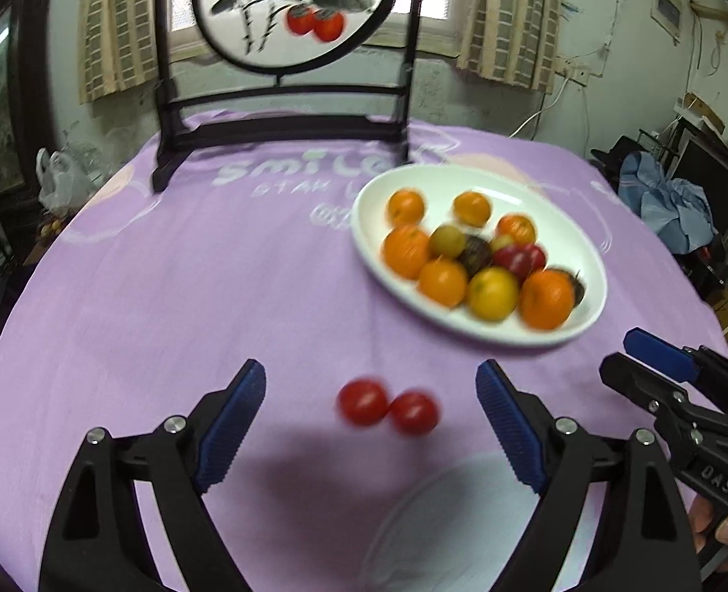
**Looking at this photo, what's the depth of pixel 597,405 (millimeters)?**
Its depth is about 180 millimeters.

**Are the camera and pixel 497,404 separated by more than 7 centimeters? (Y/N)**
Y.

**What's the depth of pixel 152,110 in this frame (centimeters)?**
Pixel 152,110 sits about 76 centimeters away.

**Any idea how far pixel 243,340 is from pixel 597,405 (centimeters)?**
~27 centimeters

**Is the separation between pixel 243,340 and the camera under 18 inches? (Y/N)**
Y.

